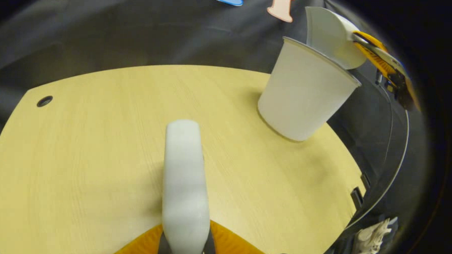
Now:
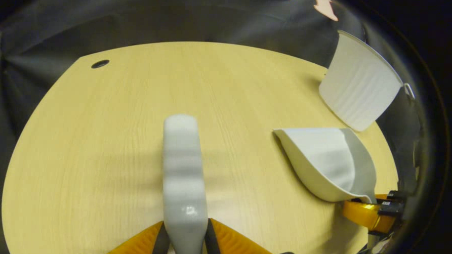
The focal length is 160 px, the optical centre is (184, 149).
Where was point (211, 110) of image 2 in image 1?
[147, 149]
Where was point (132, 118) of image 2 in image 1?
[77, 165]
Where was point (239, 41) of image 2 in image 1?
[179, 60]
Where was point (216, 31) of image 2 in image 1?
[156, 53]
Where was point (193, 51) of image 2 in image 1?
[131, 80]
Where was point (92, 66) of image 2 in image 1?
[39, 101]
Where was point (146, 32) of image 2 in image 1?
[87, 60]
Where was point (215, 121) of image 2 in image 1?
[151, 161]
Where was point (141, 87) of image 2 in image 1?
[82, 130]
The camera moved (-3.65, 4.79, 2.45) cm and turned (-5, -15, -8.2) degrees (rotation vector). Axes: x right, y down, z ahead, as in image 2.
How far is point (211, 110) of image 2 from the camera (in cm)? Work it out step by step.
In image 1: (147, 149)
Lens distortion: too large to triangulate
Depth by eye ≈ 27.0 cm
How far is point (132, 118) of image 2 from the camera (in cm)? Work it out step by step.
In image 1: (77, 165)
Lens distortion: too large to triangulate
Depth by eye ≈ 25.8 cm
